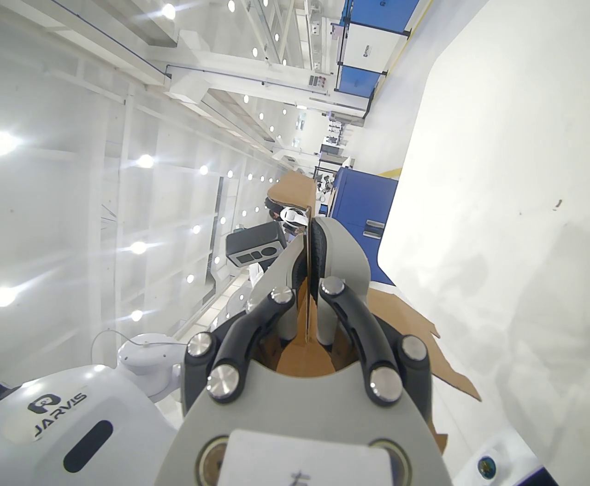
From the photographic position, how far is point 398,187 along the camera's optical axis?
0.631 metres

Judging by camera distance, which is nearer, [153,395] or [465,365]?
[465,365]

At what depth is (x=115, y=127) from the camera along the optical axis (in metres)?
2.967

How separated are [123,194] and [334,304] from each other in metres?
4.378

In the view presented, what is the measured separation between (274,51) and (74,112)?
4.684m

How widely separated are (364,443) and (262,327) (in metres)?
0.042

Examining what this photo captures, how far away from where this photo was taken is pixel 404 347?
6.8 cm

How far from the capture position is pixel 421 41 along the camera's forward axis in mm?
2880

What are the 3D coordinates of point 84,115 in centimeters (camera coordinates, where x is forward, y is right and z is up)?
(254.5, -282.6, 150.7)

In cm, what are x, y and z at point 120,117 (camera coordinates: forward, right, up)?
(300.5, -268.8, 168.9)

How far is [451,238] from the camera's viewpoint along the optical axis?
353mm

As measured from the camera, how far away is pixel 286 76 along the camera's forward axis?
12.840ft

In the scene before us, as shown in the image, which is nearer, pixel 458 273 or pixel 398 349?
pixel 398 349

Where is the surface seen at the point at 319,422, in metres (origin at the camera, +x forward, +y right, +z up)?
(0.050, 0.004, -0.045)

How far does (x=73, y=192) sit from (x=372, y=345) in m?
4.017

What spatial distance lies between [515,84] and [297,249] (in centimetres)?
40.3

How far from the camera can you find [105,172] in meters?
2.984

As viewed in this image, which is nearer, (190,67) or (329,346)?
(329,346)

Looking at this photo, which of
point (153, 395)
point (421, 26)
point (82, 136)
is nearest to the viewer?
point (153, 395)

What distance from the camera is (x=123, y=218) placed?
3396mm

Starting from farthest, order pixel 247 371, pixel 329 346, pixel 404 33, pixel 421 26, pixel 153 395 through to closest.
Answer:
pixel 404 33, pixel 421 26, pixel 153 395, pixel 329 346, pixel 247 371

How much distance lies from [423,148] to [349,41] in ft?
16.186

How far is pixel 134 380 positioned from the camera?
0.404 m
